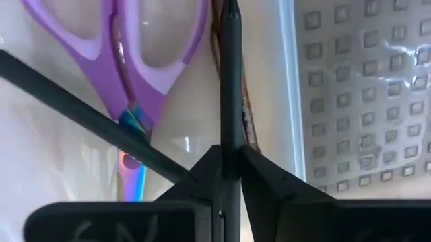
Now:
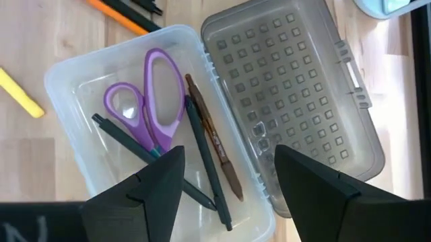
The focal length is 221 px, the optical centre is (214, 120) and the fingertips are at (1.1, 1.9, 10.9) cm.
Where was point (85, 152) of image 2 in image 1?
out of view
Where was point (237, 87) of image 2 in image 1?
[307, 17]
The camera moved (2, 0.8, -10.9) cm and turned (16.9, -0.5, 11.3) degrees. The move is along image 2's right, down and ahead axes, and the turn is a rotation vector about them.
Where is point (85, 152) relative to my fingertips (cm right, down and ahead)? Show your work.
Match in image 1: out of view, so can't triangulate
Estimated depth ≈ 19.1 cm
Right of the camera ≈ -11.3 cm
Down from the camera ≈ 2.8 cm
Offset = (right, down, depth) − fingertips = (-11.3, 2.8, 19.1) − (1.1, 1.9, 10.9) = (-12.4, 0.9, 8.2) cm
Would closing now pinch that exact spot? no
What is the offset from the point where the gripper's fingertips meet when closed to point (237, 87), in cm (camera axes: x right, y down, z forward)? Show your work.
Match in image 1: (307, 17)
Lens distortion: small
Without the rotation = (307, 17) rotated by (-16.9, 0.5, -11.3) degrees = (286, 74)
Disparity in x = 286 − 237 = 49 px
Pixels from centre = 286 − 214 = 72 px
Depth = (focal length × move right − pixels from centre × move ahead) ÷ disparity = (221 × 2 − 72 × (-10.9)) ÷ 49 = (442 − (-784.8)) ÷ 49 = 1226.8 ÷ 49 = 25.0 cm
Right of the camera ≈ 2.6 cm
Down from the camera ≈ -3.9 cm
Offset = (right, down, depth) − fingertips = (2.6, -3.9, 25.0) − (1.1, 1.9, 10.9) = (1.5, -5.8, 14.1) cm
Would closing now pinch that exact spot? no
